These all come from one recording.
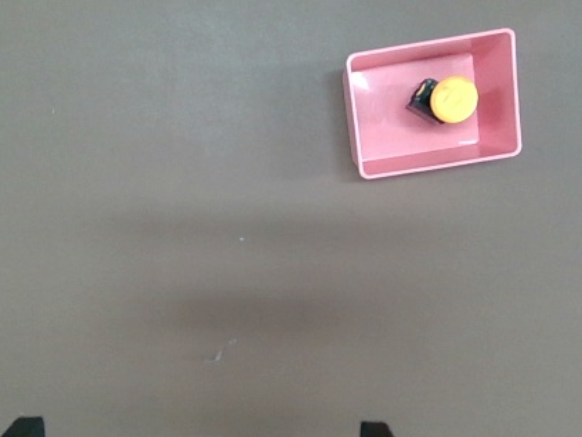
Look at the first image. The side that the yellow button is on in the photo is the right.
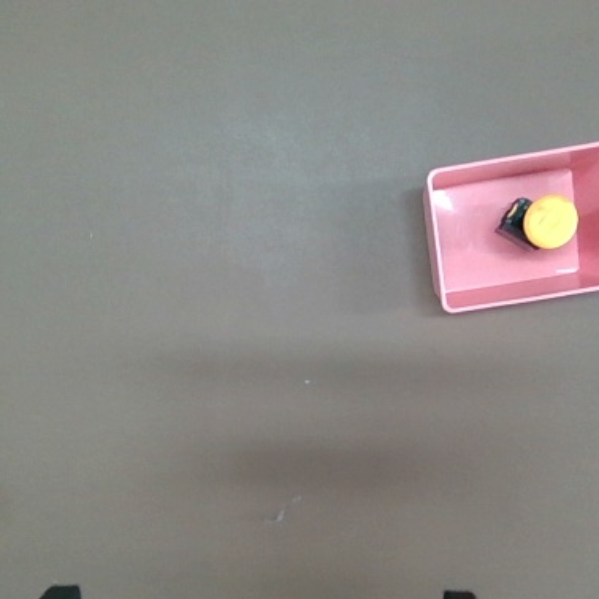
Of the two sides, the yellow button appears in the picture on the right.
